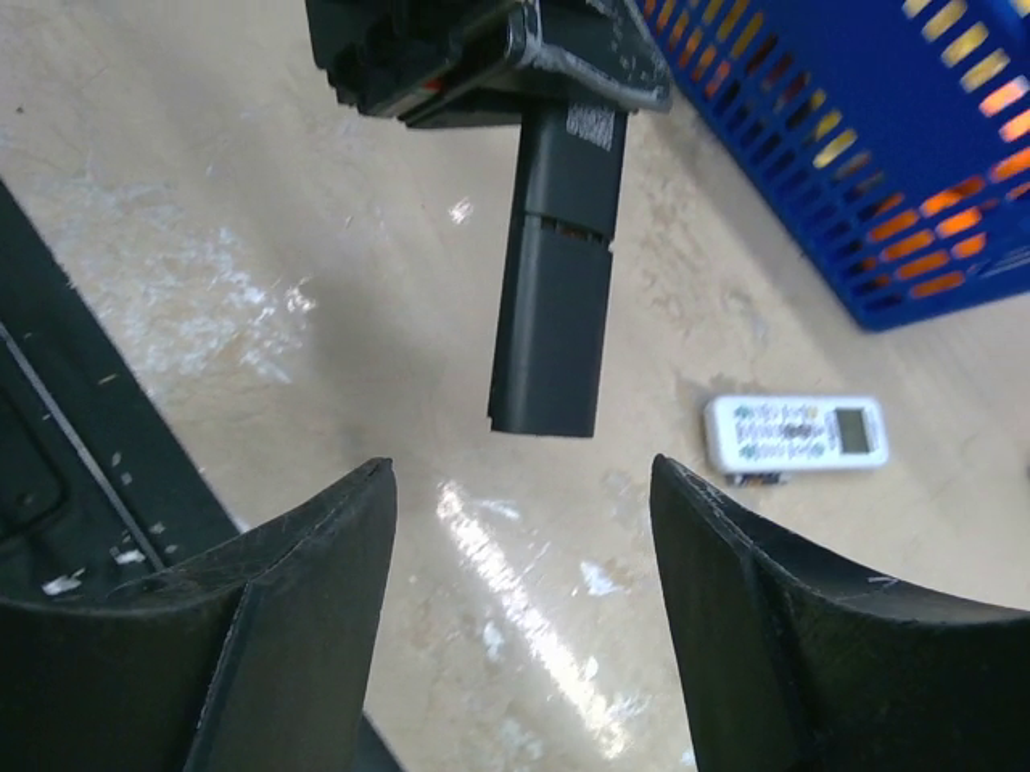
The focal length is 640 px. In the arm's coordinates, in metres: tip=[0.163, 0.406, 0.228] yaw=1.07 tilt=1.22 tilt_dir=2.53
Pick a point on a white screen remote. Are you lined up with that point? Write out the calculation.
White screen remote: pixel (760, 435)
Where the gripper would land if lowered straight down: (417, 548)
Offset right in the picture: about 0.206 m
Offset up in the picture: about 0.072 m
Picture right, in the arm's axes = (cos(yaw), sin(yaw)) = (cos(1.07), sin(1.07)) = (0.480, 0.877)
Picture up, in the arm's axes = (-sin(yaw), cos(yaw)) = (-0.877, 0.480)
Move = offset right * picture right + offset up * picture up = 0.206 * (0.480, 0.877) + 0.072 * (-0.877, 0.480) = (0.036, 0.215) m
Target = tip + move = (0.163, 0.406) + (0.036, 0.215) = (0.199, 0.621) m
Distance to move = sqrt(0.036^2 + 0.215^2) = 0.218 m
Lined up (within 0.02 m)? 0.218 >= 0.02, so no
